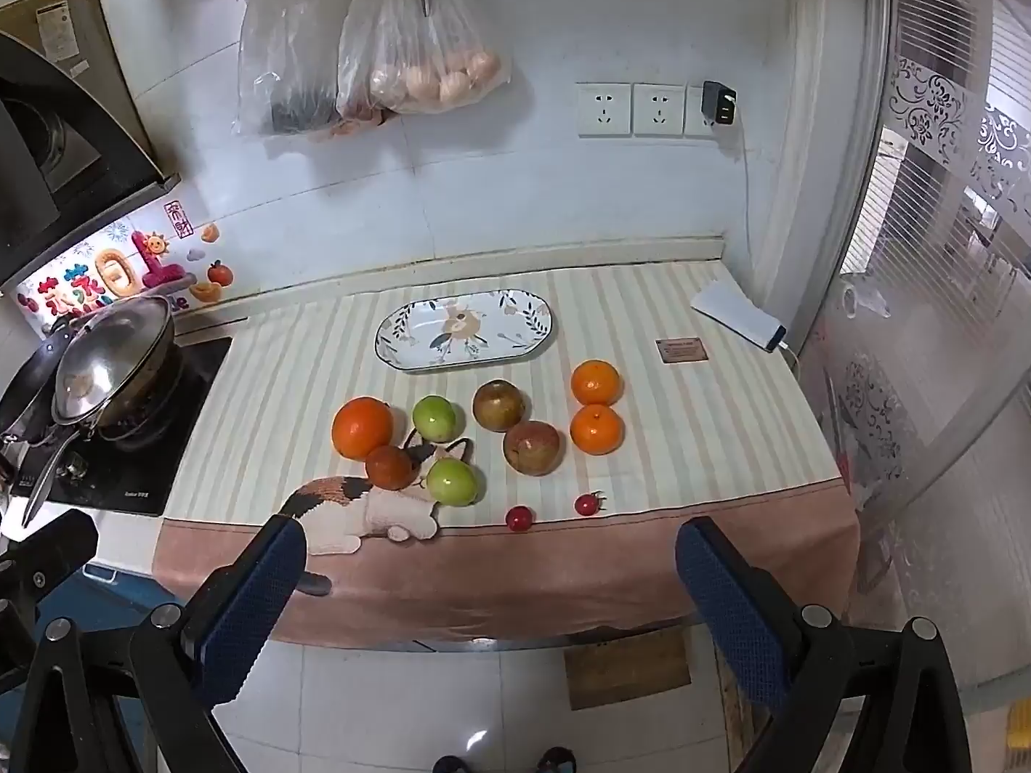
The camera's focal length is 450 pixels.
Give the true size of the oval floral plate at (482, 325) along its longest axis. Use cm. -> I'd put the oval floral plate at (482, 325) at 28.1 cm.
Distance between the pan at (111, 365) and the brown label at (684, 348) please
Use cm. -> Close to 93.1 cm.
